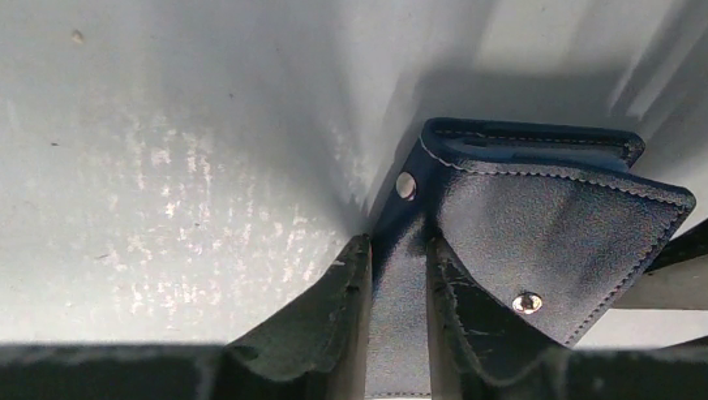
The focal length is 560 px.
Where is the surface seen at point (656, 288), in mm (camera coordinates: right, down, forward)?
(98, 29, 174)

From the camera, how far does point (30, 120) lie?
100mm

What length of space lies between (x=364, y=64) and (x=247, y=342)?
2.26 inches

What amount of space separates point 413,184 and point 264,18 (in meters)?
0.054

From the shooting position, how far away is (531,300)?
0.163m

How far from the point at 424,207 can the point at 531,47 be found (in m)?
0.044

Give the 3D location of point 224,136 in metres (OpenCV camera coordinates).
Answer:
(-0.025, -0.013, 0.115)

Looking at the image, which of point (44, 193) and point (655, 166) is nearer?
point (44, 193)

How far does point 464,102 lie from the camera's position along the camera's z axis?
126mm

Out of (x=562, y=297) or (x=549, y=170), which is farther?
(x=562, y=297)

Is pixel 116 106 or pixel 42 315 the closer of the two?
pixel 116 106

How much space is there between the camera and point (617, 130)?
0.488ft

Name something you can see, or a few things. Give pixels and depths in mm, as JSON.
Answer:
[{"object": "holder", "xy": [548, 216], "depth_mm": 141}]

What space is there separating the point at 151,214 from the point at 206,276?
28 mm

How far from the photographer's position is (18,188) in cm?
11.0

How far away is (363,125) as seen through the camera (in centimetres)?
12.3

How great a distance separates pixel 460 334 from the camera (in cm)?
8.2

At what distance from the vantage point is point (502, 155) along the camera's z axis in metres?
0.129
